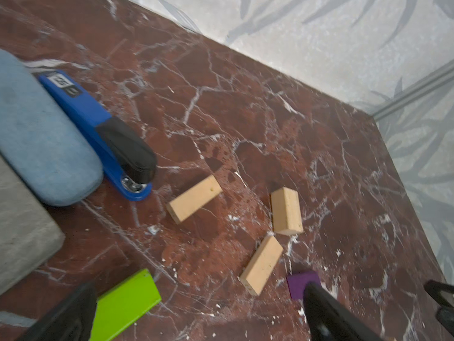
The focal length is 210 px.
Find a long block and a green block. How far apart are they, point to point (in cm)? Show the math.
Long block: at (287, 220), depth ≈ 29.7 cm
Green block: at (132, 298), depth ≈ 17.8 cm
Difference in the image plane ≈ 18.8 cm
Depth difference = 29.7 − 17.8 = 11.9 cm
Straight-line distance = √(difference in the image plane² + depth difference²) = √(18.8² + 11.9²) = 22.2 cm
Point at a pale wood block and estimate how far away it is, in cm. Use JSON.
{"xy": [183, 206], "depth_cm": 24.5}
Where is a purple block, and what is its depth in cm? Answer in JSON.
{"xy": [297, 280], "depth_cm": 28.9}
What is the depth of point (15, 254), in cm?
14.9
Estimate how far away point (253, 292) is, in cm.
25.3
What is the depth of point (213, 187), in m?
0.275
